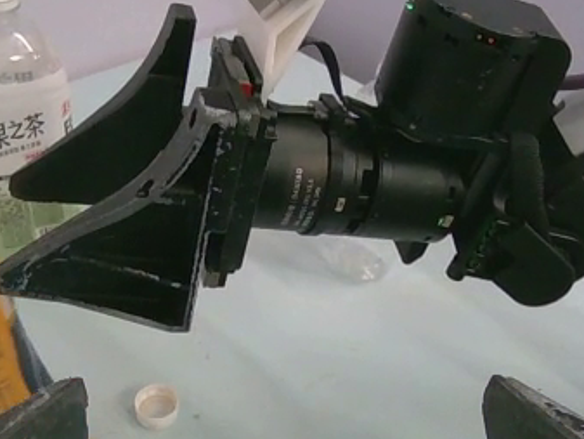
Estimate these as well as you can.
Query: Does the bottle at (4, 82) lie closer than 50 centimeters to the tips of the claw?
Result: Yes.
